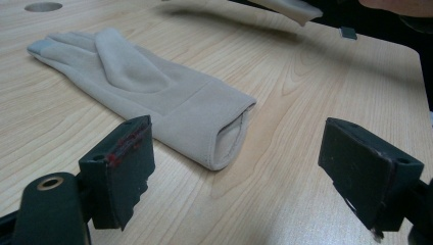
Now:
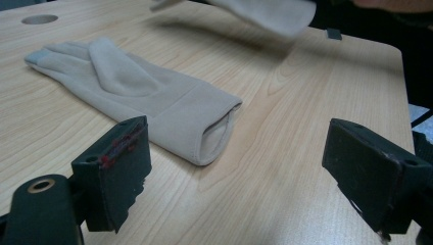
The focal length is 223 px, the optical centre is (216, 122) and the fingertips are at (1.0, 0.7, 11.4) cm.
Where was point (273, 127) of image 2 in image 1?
[288, 130]
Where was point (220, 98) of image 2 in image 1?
[233, 97]
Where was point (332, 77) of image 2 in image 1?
[348, 78]
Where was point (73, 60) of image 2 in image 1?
[78, 51]
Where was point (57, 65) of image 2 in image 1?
[61, 56]
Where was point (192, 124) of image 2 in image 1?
[205, 125]
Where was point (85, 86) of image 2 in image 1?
[90, 79]
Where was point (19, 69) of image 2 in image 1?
[22, 59]
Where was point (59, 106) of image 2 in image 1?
[63, 100]
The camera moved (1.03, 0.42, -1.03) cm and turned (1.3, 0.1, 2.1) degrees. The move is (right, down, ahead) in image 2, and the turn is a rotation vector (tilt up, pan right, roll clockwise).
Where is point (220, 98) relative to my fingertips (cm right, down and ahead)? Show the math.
Match in image 1: (233, 97)
Lens distortion: small
Without the rotation = (233, 97) rotated by (-1.3, -0.1, -2.1) degrees = (232, 102)
Shift in x = 232 - 220 = 12 px
Pixels from centre = 232 - 216 = 16 px
Depth = (focal length * move right - pixels from centre * move ahead) / shift = (223 * 1.03 - 16 * (-1.03)) / 12 = (229.69 - (-16.48)) / 12 = 246.17 / 12 = 20.5 cm
Right of the camera = (x - centre x) * depth / focal length = (220 - 216) * 20.5 / 223 = 0.4 cm
Down from the camera = (y - centre y) * depth / focal length = (98 - 122) * 20.5 / 223 = -2.2 cm
From the fingertips = (right, down, depth) - fingertips = (0.4, -2.2, 20.5) - (1.0, 0.7, 11.4) = (-0.6, -2.9, 9.1) cm
Is that point where the fingertips would close? no
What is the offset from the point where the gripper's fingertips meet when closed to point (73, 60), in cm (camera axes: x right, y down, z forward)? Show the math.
Match in image 1: (78, 51)
Lens distortion: small
Without the rotation = (78, 51) rotated by (-1.3, -0.1, -2.1) degrees = (76, 62)
Shift in x = 76 - 73 = 3 px, too small to triangulate
Depth by eye ~ 24.8 cm
Right of the camera ~ -16.2 cm
Down from the camera ~ -7.0 cm
From the fingertips = (right, down, depth) - fingertips = (-16.2, -7.0, 24.8) - (1.0, 0.7, 11.4) = (-17.2, -7.7, 13.4) cm
Is that point where the fingertips would close? no
